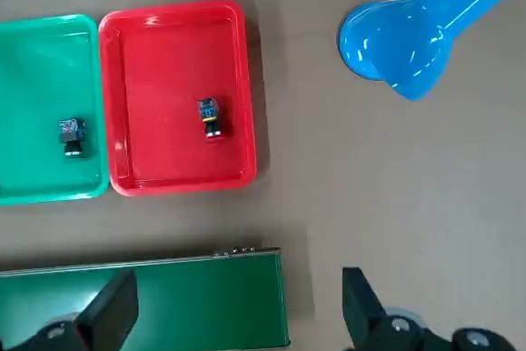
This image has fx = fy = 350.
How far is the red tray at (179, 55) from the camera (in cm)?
61.6
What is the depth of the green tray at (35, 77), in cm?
63.8
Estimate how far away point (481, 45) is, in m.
0.619
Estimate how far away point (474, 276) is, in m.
0.616
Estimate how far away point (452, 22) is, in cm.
31.1
